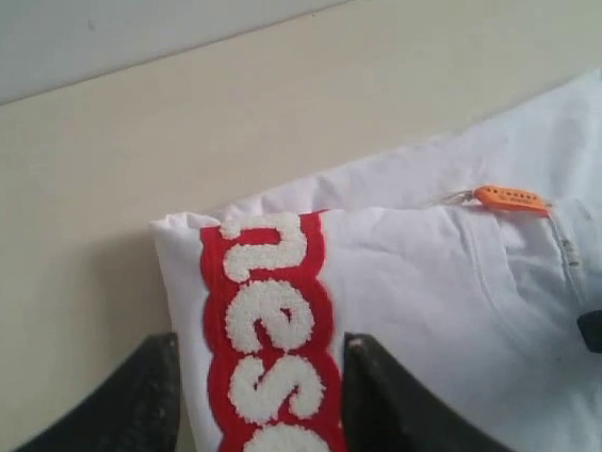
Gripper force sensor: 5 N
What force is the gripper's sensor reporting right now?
5 N

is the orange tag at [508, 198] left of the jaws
Nope

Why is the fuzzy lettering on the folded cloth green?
The fuzzy lettering is actually white, not green.

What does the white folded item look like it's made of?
Soft fabric

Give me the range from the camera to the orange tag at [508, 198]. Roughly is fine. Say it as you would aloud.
Thirty-two centimetres

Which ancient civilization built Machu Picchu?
The Inca

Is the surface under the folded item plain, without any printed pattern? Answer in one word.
Yes

